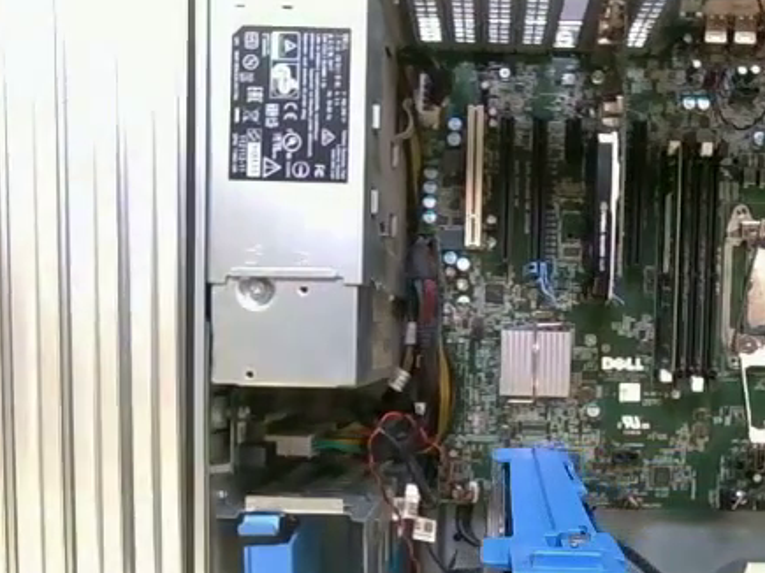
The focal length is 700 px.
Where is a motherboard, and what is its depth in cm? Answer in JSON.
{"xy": [681, 236], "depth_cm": 43.9}
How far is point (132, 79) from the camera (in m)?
0.464
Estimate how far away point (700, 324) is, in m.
0.443
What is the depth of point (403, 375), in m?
0.442
